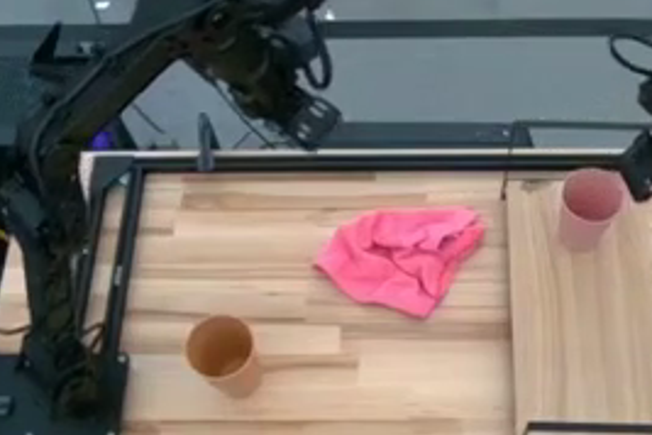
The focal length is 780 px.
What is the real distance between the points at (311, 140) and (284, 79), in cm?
7.7
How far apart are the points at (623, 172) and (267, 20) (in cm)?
39.0
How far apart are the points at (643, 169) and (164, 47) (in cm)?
47.8
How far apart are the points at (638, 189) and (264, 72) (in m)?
0.401
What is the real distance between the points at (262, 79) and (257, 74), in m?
0.011
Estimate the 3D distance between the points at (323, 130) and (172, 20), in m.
0.195
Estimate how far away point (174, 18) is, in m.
0.667
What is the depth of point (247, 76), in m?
0.778
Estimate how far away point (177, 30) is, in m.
0.664
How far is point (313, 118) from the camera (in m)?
0.809
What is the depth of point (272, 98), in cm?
82.4
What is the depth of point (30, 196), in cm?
72.2
